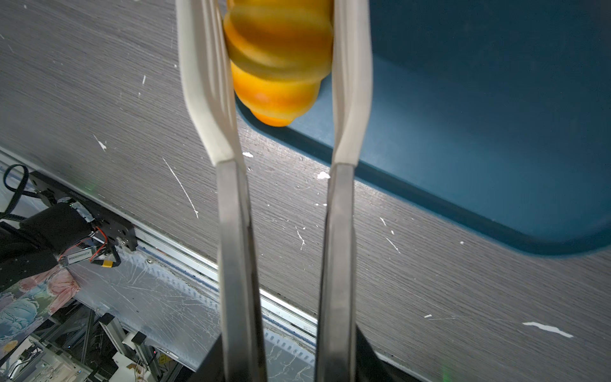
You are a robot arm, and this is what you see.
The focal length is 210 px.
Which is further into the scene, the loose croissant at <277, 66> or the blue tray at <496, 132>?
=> blue tray
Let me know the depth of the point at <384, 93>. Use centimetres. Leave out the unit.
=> 13.5
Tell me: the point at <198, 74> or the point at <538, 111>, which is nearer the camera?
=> point at <198, 74>
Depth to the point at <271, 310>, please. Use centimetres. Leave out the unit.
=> 32.6
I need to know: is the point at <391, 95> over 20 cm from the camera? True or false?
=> False
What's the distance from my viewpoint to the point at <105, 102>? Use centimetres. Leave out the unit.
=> 22.7
